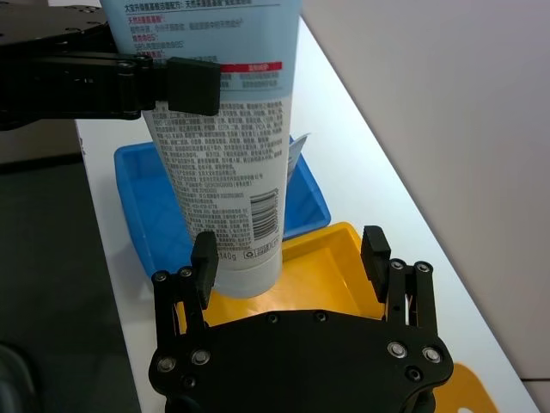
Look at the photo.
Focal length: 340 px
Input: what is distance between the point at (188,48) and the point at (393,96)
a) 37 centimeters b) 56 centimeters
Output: b)
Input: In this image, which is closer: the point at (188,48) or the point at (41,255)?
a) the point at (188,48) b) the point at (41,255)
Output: a)
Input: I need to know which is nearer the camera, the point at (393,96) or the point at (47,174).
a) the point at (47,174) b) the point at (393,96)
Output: b)
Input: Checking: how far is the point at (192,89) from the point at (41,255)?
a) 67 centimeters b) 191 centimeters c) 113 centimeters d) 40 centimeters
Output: c)
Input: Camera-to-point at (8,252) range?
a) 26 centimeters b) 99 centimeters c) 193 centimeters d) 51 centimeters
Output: b)
